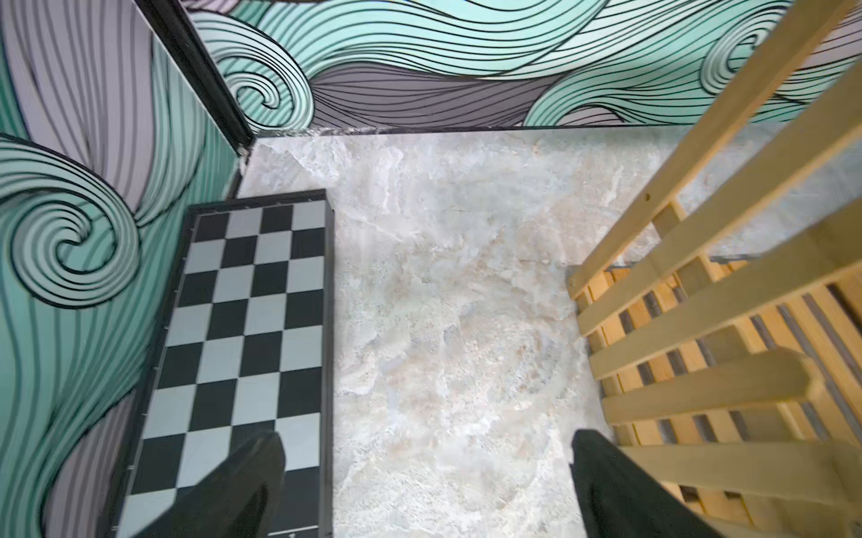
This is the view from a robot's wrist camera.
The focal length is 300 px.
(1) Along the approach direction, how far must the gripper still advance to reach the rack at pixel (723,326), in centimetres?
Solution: approx. 7.1 cm
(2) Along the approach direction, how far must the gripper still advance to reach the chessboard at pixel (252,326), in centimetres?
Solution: approx. 16.7 cm
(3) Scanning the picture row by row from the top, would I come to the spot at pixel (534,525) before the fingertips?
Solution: no
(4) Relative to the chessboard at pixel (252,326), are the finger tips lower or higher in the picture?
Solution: lower
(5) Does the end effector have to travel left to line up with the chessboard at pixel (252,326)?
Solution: yes
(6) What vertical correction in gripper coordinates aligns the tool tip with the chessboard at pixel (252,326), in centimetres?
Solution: down 7.9 cm
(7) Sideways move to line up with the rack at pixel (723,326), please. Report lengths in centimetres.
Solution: right 16.1 cm
